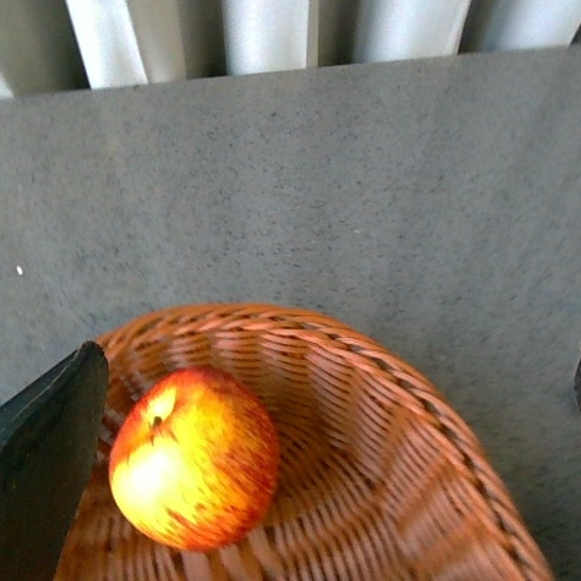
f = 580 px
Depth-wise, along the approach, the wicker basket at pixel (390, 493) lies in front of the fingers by 4.2 in.
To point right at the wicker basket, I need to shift 1.8 in right and 7.0 in down.
